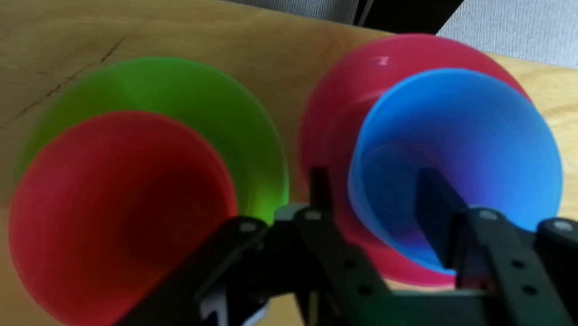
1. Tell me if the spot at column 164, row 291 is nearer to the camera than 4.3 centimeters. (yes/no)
no
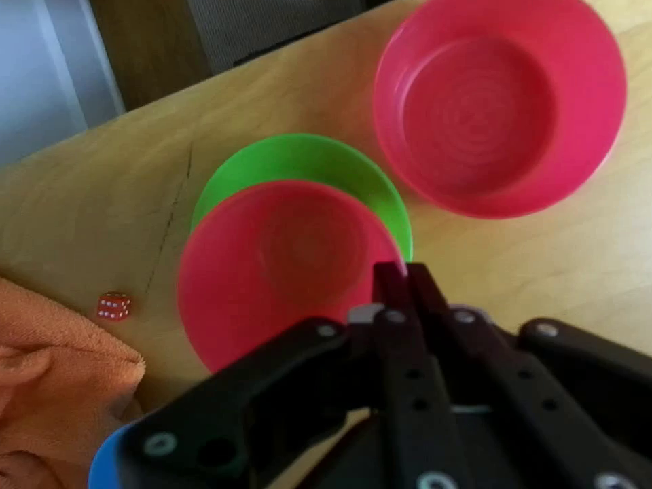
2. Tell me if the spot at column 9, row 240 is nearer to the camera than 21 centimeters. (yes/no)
no
